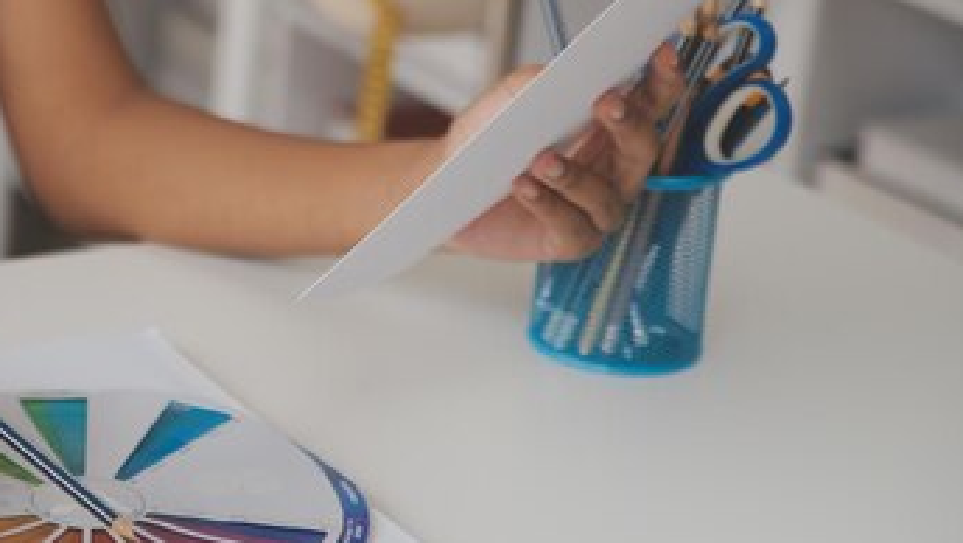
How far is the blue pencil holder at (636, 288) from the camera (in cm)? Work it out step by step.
Edges: (652, 178), (652, 376)
True size ≈ 9.7 cm
Apparent size = 376 - 178 = 198 px
Focal length ≈ 2550 px
Distance = focal length × true size / apparent size = 2550 × 9.7 / 198 = 124.9 cm
